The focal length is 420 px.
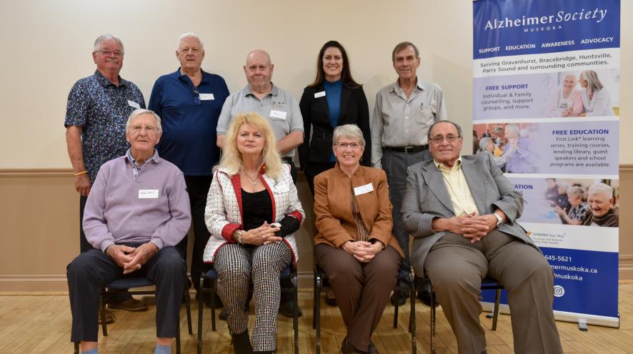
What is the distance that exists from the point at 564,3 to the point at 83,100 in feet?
10.7

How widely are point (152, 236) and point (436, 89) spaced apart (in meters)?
2.23

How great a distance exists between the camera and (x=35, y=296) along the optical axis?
3.49m

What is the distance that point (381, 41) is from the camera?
356 centimetres

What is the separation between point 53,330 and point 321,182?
204 centimetres

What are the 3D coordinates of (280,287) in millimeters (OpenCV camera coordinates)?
(-187, 575, 2205)

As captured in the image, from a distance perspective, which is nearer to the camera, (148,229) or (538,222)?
(148,229)

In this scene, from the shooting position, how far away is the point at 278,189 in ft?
7.94

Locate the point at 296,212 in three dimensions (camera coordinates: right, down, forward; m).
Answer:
(-0.12, 0.21, 2.49)

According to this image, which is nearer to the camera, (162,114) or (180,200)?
(180,200)

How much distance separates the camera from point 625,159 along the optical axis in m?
3.66

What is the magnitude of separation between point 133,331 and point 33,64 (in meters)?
2.34

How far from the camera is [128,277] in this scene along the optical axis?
224 centimetres

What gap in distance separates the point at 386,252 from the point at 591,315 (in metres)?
1.57

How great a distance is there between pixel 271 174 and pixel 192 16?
71.8 inches

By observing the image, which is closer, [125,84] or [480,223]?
[480,223]

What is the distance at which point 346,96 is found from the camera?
3.13 m

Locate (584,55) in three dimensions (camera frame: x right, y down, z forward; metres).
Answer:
(1.76, -0.80, 2.80)

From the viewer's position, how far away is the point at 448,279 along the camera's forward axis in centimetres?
211

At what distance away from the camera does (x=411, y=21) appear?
3.56 metres

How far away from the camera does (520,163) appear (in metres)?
2.95
